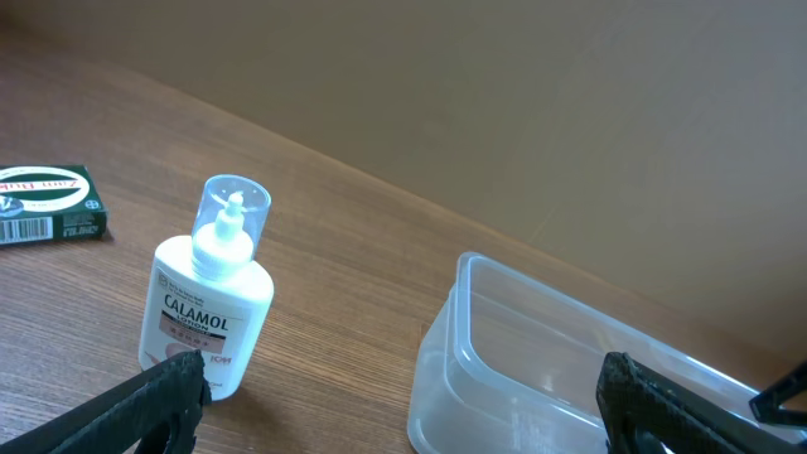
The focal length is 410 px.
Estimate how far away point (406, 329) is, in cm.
37.3
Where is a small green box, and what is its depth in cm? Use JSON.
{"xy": [52, 207], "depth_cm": 27.6}
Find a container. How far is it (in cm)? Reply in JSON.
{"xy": [517, 344], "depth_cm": 36.7}
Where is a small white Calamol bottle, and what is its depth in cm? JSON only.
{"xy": [211, 288], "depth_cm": 19.3}
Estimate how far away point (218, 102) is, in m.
0.571
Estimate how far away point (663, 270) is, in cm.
68.9
